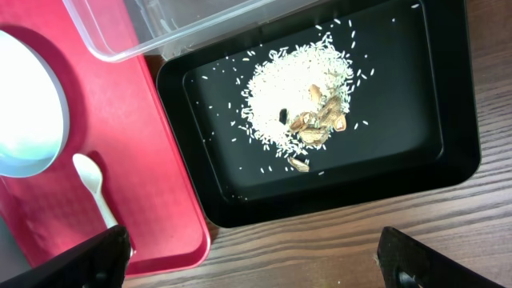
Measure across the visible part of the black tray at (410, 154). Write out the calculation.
Physical span: about 27.1 cm
Edge pixels: (174, 135), (471, 77)
Apparent span = sqrt((471 - 174)^2 + (135 - 77)^2) = 303 px
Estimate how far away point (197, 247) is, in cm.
34.4
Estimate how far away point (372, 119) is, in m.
0.266
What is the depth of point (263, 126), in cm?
28.5
